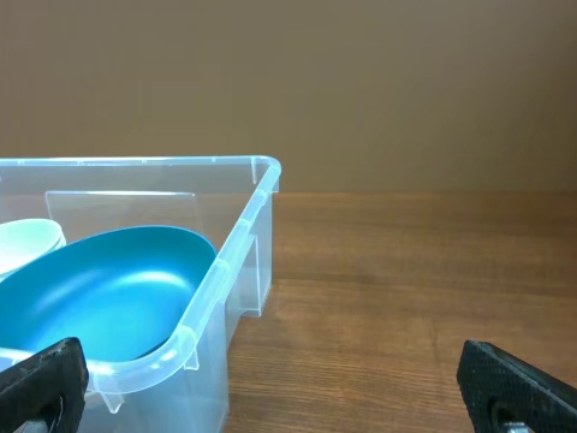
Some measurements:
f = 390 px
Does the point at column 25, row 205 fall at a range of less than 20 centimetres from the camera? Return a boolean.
false
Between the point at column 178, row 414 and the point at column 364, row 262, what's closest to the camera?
the point at column 178, row 414
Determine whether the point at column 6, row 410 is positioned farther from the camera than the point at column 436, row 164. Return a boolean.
false
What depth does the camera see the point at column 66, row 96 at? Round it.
about 62 centimetres
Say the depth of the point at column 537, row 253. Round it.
about 45 centimetres
